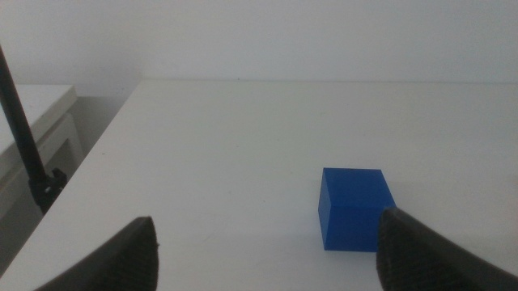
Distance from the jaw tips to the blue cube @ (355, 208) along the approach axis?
14.6 centimeters in the pointing direction.

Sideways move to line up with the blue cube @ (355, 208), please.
Best guess: 7.0 centimeters to the right.

